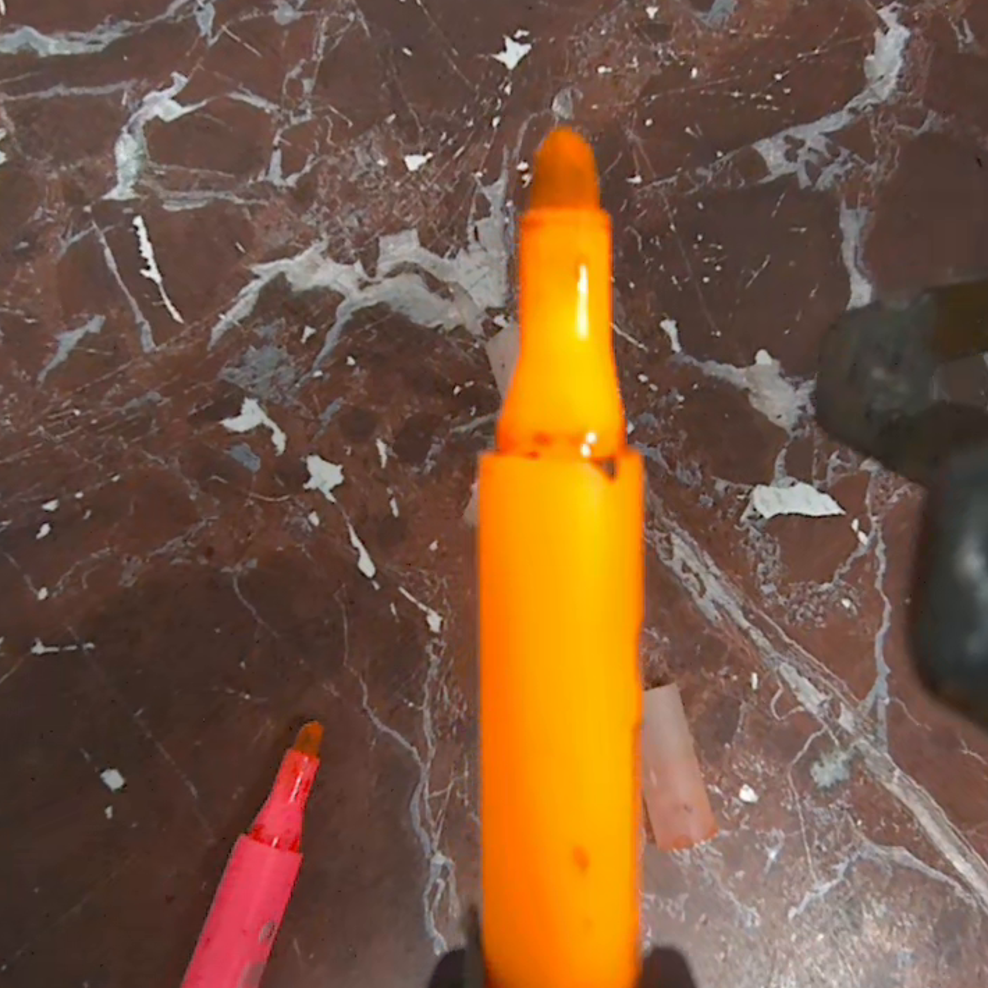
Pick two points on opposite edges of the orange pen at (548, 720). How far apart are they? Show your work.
Actual span ≈ 1.3 cm
Edge pixels: (482, 720), (638, 720)
Apparent span = 638 − 482 = 156 px
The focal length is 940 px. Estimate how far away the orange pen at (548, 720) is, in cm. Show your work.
Depth = focal length × actual span / apparent span = 940 × 1.3 / 156 = 7.8 cm
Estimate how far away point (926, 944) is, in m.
0.245
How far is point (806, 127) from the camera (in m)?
0.313
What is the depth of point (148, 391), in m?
0.246
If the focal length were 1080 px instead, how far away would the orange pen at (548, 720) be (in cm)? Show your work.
Depth = focal length × actual span / apparent span = 1080 × 1.3 / 156 = 9.0 cm
